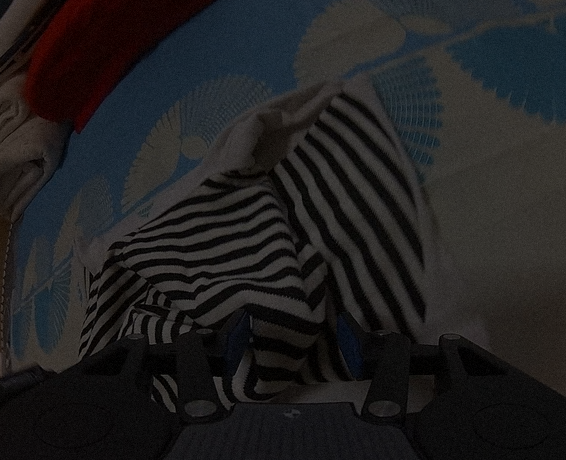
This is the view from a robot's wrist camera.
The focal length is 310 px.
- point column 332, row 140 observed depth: 242 mm.
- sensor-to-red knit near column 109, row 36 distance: 484 mm.
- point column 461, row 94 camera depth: 208 mm.
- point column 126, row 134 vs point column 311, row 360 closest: Point column 311, row 360.
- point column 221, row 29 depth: 432 mm.
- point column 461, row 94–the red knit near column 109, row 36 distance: 662 mm.
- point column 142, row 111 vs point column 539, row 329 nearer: Point column 539, row 329.
